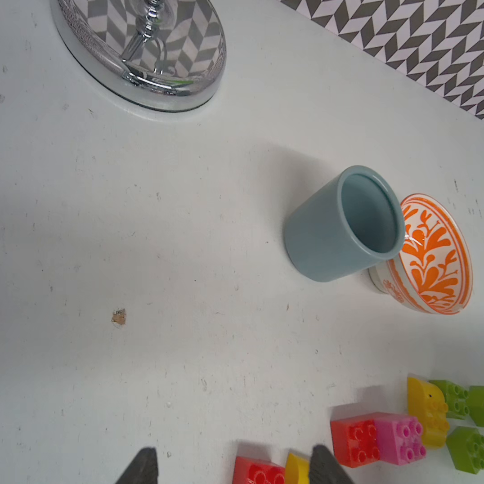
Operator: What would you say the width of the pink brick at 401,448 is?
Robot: 3.7 centimetres
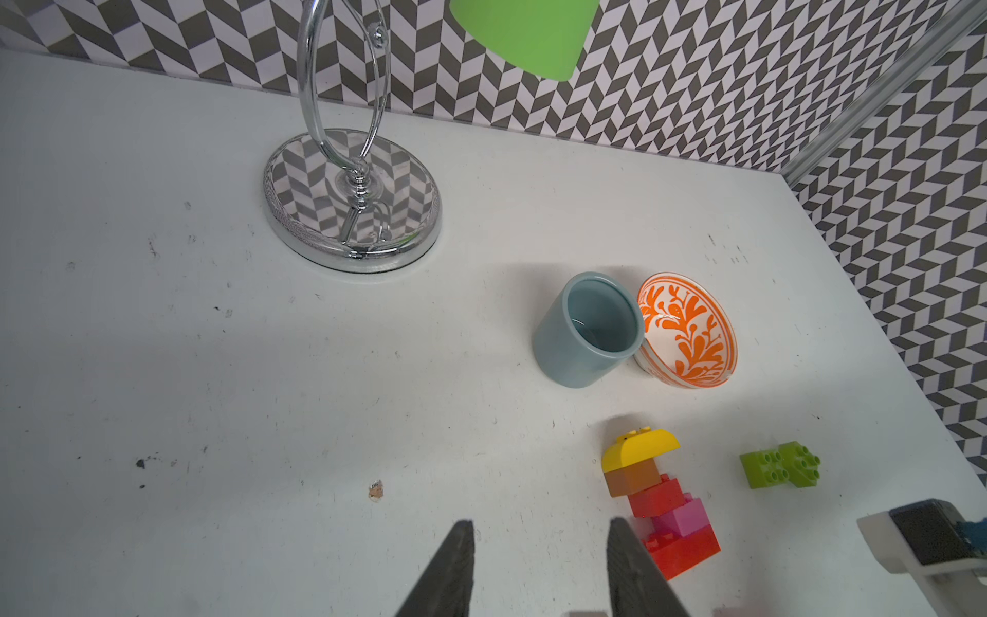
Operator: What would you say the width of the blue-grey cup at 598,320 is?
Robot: 6.8 centimetres
